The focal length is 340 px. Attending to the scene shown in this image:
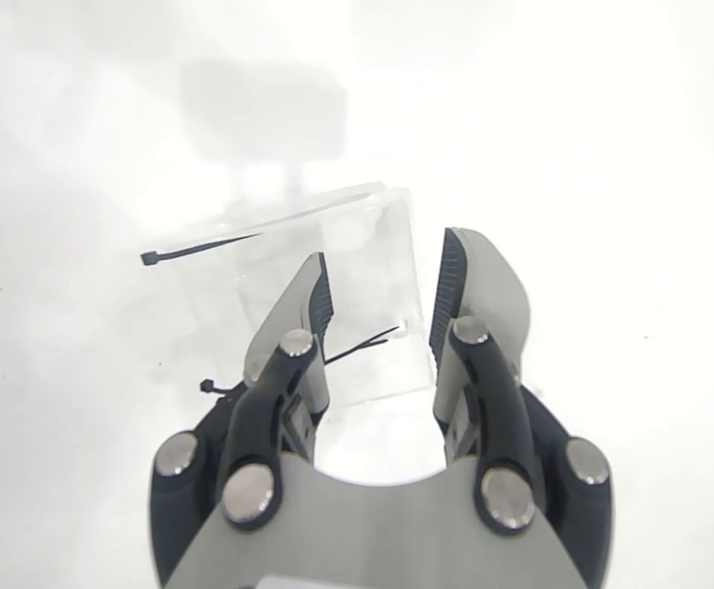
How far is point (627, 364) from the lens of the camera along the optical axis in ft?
0.729

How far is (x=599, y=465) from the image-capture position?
0.219 feet

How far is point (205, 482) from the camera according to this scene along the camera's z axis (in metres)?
0.075

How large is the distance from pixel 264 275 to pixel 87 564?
231 mm

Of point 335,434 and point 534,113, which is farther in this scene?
point 335,434

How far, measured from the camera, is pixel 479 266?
97 mm

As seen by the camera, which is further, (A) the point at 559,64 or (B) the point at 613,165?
(B) the point at 613,165

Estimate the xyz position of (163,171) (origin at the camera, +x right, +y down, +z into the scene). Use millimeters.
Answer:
(-88, -58, 156)

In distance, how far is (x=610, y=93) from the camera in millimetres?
152

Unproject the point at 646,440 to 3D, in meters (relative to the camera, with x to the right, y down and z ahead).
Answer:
(0.216, 0.106, 0.251)

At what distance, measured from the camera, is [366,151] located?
15.7cm

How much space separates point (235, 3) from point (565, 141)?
16.7cm

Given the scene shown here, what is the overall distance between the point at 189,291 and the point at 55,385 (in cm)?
8.9

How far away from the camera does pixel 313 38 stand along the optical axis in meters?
0.136

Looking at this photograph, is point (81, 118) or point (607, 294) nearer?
point (81, 118)

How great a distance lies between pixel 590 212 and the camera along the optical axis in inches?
6.97

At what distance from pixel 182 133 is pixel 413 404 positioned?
0.196m
